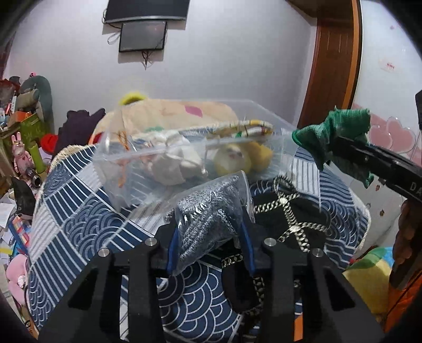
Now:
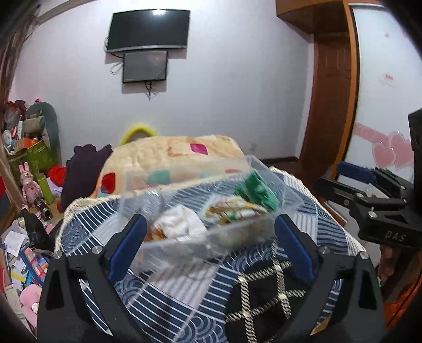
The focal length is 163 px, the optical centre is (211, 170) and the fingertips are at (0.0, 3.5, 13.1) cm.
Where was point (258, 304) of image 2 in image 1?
[267, 235]
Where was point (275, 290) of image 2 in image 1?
[284, 222]
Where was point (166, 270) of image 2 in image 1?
[151, 204]
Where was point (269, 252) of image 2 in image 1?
[270, 189]
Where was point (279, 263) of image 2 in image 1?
[284, 196]
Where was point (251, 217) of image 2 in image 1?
[257, 134]
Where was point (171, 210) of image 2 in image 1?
[163, 132]
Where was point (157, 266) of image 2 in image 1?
[141, 200]
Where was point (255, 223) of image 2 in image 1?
[260, 147]
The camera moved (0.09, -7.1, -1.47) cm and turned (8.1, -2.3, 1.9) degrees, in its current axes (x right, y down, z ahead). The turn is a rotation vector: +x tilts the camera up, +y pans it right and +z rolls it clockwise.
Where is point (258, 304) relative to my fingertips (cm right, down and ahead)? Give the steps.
In image 1: (267, 235)
Lens distortion: too large to triangulate
Estimated depth: about 12.4 cm
Right of the camera: about 5.0 cm
Down from the camera: about 14.3 cm
From the fingertips = (right, down, depth) - fingertips = (5.0, 14.3, 12.4) - (0.0, 3.5, 13.1) = (5.0, 10.8, -0.7) cm
Would the fingertips close on that exact spot? no
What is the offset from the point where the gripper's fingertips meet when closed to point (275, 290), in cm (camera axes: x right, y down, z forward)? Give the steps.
In image 1: (284, 222)
Lens distortion: too large to triangulate
Estimated depth: about 12.9 cm
Right of the camera: about 6.8 cm
Down from the camera: about 12.8 cm
From the fingertips = (right, down, depth) - fingertips = (6.8, 12.8, 12.9) - (0.0, 3.5, 13.1) = (6.8, 9.3, -0.2) cm
Would the fingertips close on that exact spot? no
